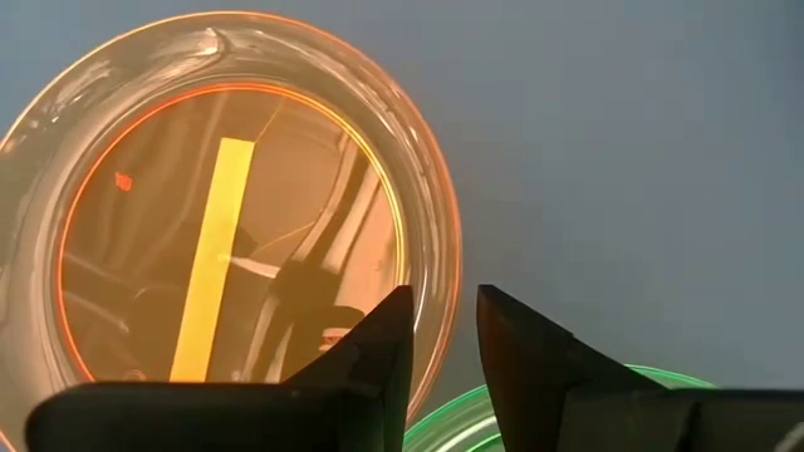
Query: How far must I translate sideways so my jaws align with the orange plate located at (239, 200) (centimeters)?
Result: 6.7 cm to the left.
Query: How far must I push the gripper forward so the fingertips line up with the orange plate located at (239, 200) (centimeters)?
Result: 3.6 cm.
